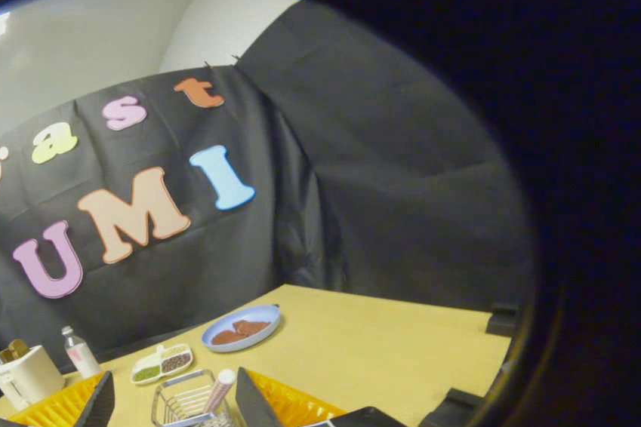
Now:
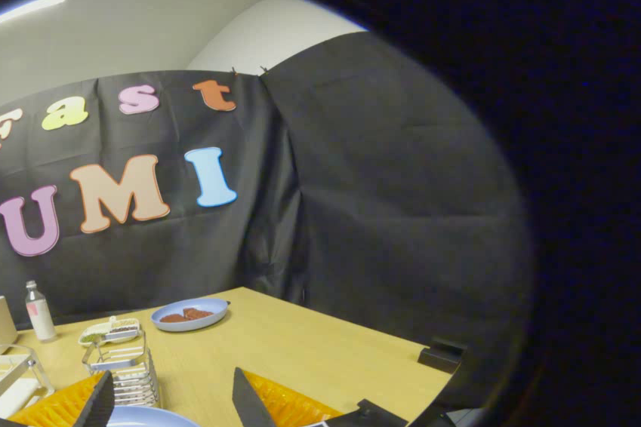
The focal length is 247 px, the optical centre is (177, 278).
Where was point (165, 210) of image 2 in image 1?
[186, 222]
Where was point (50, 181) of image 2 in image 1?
[59, 216]
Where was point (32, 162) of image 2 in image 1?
[34, 200]
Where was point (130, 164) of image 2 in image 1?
[137, 181]
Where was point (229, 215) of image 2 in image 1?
[253, 212]
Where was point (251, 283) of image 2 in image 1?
[291, 278]
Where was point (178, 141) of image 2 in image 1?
[179, 147]
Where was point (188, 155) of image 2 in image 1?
[193, 160]
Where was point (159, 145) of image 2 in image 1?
[161, 156]
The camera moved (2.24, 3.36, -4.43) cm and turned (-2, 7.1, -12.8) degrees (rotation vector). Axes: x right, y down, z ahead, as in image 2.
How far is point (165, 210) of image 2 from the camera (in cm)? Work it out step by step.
Match in image 1: (186, 222)
Lens distortion: too large to triangulate
Depth ≈ 92.4 cm
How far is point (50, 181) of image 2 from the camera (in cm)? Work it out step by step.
Match in image 1: (59, 216)
Lens distortion: too large to triangulate
Depth ≈ 86.4 cm
